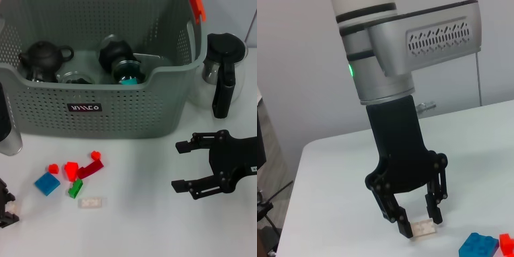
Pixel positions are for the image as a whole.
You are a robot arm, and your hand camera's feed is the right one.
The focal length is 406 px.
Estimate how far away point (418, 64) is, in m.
0.337
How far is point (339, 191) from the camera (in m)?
0.573
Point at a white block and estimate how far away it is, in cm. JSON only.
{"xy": [422, 228], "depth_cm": 46.3}
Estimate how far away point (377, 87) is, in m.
0.357
